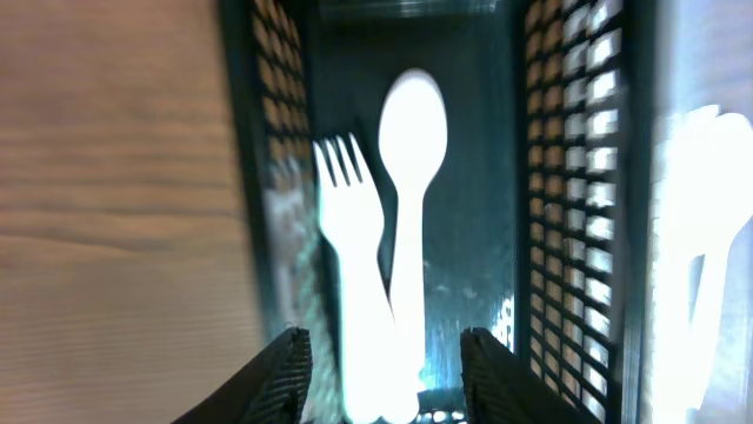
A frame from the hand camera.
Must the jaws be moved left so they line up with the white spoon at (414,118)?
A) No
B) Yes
A) No
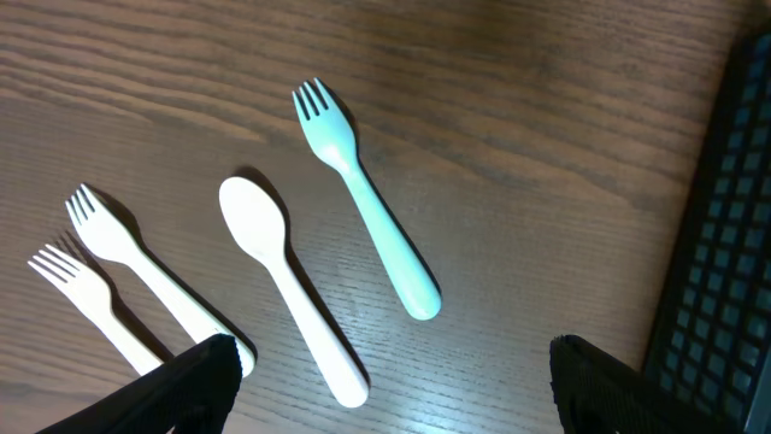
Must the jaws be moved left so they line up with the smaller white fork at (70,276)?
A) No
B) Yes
B) Yes
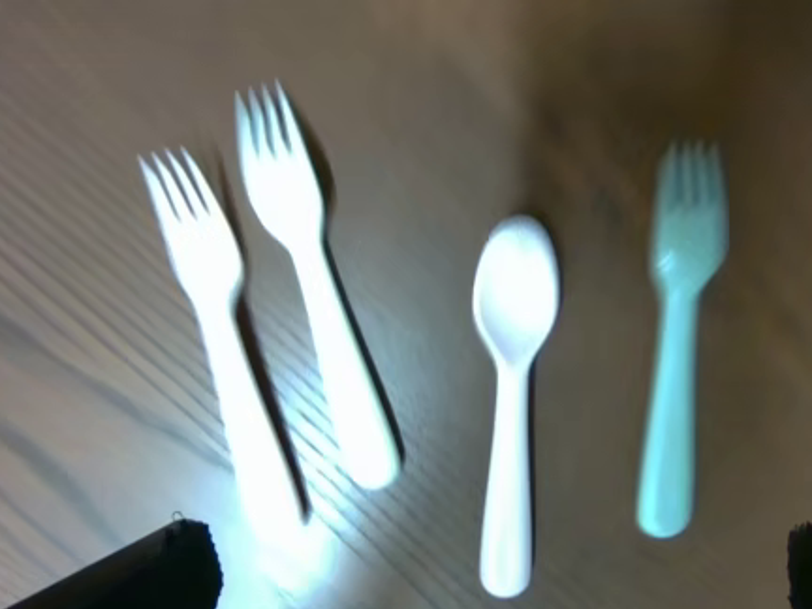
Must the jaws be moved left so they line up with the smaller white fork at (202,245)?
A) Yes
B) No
A) Yes
